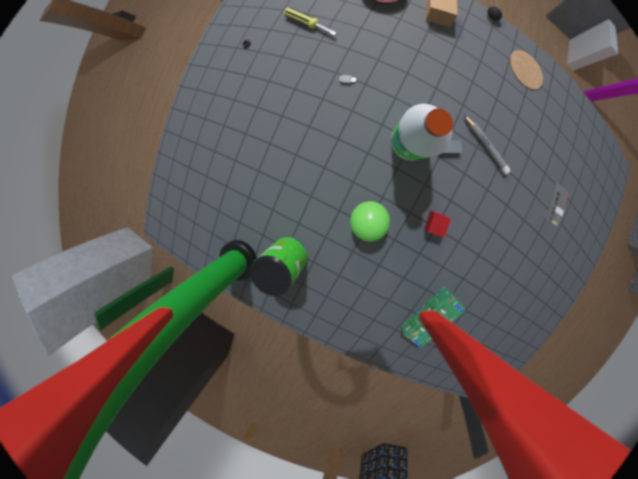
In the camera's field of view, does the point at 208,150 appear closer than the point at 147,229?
Yes

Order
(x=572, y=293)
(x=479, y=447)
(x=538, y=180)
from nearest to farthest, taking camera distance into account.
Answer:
(x=538, y=180) → (x=572, y=293) → (x=479, y=447)

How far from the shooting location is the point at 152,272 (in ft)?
6.256

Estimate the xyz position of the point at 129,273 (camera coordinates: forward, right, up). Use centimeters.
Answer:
(158.2, -167.9, -30.4)

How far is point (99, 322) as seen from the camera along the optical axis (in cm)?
101.7

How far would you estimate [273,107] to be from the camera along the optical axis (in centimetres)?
39.2

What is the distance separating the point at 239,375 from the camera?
2.062 m

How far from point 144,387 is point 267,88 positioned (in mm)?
1763

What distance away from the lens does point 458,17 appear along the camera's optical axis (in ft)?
0.841

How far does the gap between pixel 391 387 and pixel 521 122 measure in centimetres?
211.4

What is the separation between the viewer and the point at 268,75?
37.3 centimetres

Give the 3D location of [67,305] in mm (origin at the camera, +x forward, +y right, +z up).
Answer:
(924, -1801, -474)

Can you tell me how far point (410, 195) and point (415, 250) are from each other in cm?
10.6

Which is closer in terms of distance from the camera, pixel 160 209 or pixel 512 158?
pixel 512 158

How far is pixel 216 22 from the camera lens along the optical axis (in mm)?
345

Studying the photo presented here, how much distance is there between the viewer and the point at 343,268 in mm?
458

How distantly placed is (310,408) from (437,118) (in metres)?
2.636
